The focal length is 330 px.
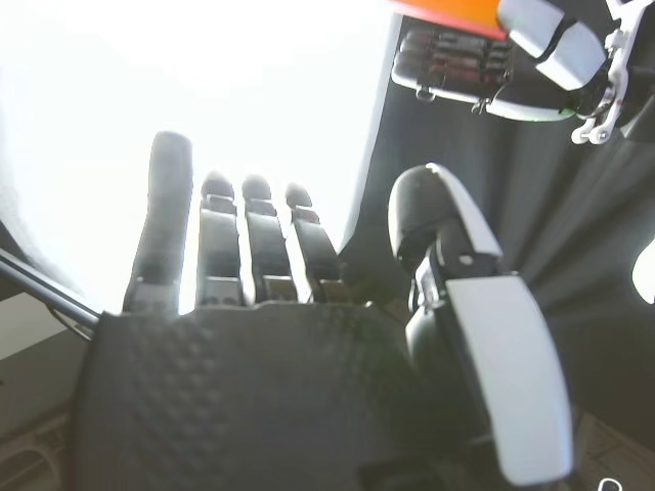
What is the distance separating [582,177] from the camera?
2.641ft

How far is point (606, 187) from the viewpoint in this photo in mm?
778

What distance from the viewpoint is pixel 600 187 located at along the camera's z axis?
786mm

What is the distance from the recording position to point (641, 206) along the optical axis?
2.433ft

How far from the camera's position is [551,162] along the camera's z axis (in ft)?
2.77

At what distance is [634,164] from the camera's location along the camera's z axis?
2.357 feet
